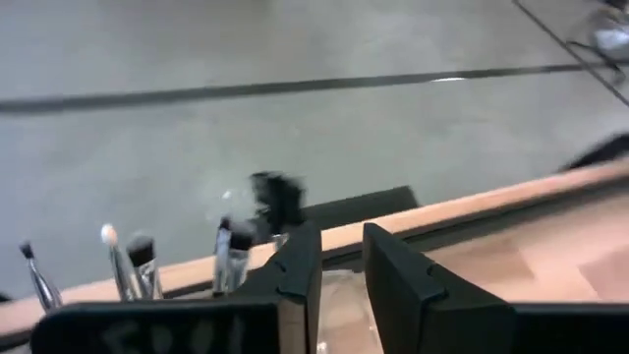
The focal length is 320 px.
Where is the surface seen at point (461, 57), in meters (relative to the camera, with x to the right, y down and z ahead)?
(0.919, -0.780, 2.015)

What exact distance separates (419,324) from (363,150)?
139.2 centimetres

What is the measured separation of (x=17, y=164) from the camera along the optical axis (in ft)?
3.570

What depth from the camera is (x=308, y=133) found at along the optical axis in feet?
4.672

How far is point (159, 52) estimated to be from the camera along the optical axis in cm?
151.5

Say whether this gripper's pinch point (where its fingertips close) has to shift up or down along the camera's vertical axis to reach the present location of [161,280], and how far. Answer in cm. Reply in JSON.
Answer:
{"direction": "down", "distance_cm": 5.0}

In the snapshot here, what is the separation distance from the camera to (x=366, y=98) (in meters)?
1.621

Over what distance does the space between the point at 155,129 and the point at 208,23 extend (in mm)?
778

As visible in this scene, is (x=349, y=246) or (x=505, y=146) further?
(x=505, y=146)

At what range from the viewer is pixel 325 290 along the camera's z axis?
0.240 metres

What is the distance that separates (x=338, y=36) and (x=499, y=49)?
117.1 cm

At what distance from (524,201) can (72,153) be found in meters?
1.389

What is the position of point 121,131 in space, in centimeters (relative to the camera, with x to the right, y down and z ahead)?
(-77.0, -19.1, 124.1)

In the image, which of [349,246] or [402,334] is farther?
[349,246]

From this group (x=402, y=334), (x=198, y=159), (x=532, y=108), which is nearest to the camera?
(x=402, y=334)

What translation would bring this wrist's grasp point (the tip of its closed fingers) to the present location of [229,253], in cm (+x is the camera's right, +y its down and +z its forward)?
(-4.9, 1.3, 3.2)

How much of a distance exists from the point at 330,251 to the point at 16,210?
123.9 centimetres

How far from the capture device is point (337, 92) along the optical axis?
160.8 cm

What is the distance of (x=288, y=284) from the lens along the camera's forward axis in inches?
2.51

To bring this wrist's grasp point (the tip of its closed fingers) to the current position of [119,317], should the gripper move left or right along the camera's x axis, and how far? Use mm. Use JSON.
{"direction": "left", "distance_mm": 32}

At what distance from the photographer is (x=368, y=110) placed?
5.180ft

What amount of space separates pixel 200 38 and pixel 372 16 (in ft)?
3.684

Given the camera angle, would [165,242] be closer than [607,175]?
No

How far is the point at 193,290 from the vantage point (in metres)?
0.208

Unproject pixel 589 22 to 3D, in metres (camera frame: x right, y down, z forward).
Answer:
(2.110, -1.224, 2.446)

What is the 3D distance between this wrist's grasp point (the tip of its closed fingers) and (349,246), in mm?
146

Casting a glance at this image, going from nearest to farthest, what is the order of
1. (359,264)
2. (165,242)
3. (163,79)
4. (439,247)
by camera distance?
(359,264) → (439,247) → (165,242) → (163,79)
